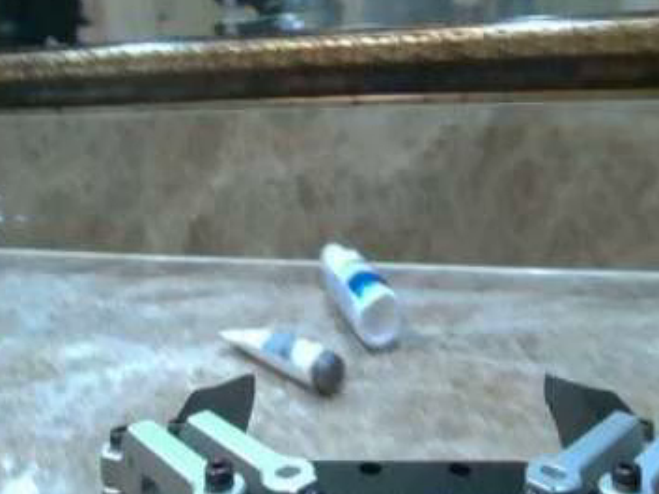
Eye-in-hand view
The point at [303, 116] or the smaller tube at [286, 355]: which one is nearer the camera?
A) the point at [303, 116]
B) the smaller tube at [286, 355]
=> B
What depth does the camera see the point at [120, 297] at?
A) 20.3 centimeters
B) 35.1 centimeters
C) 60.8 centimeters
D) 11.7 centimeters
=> C
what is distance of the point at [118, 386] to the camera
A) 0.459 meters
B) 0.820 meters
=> A
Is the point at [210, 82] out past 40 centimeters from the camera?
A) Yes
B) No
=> A
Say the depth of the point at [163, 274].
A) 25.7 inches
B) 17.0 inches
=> A
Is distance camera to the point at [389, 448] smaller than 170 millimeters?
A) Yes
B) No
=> B
